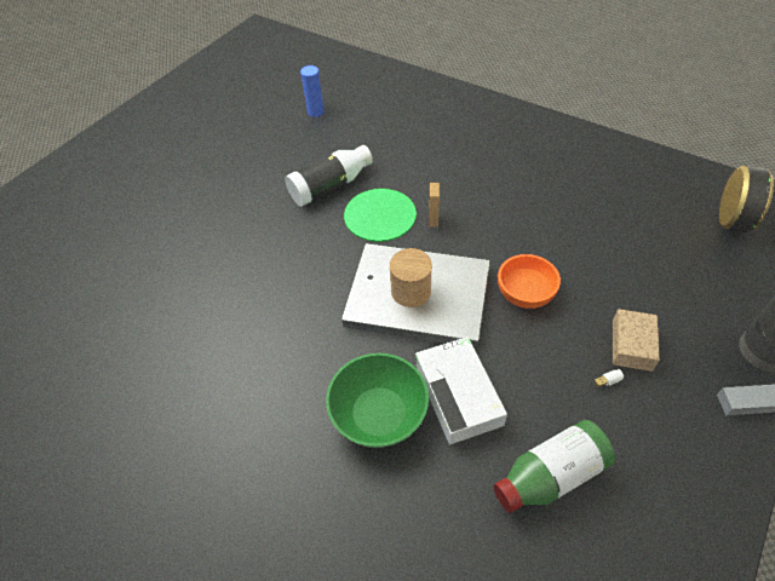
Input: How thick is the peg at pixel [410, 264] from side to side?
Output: 51 millimetres
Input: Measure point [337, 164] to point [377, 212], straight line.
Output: 92 millimetres
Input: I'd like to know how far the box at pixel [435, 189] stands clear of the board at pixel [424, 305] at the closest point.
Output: 61 millimetres
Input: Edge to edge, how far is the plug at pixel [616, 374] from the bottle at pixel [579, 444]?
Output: 63 millimetres
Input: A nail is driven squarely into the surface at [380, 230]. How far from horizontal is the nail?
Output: 90 deg
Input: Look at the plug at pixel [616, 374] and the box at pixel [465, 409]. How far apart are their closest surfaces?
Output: 118 millimetres
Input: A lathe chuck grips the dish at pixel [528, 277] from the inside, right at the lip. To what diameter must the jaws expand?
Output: 71 millimetres
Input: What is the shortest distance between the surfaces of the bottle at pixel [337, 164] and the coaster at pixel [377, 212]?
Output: 26 millimetres
